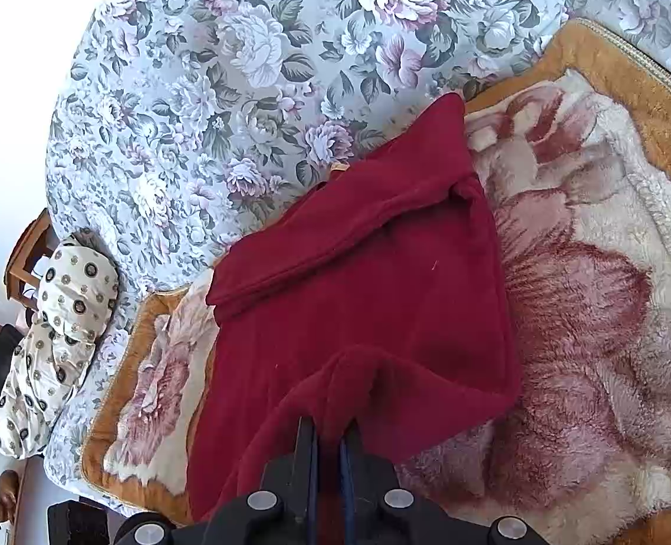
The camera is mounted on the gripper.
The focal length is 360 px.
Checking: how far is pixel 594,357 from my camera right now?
13.2 cm
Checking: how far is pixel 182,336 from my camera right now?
54.5 cm
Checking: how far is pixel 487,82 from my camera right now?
34.1 cm
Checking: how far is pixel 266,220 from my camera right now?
56.5 cm
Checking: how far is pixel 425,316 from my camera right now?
19.9 cm
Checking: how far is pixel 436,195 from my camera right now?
24.9 cm
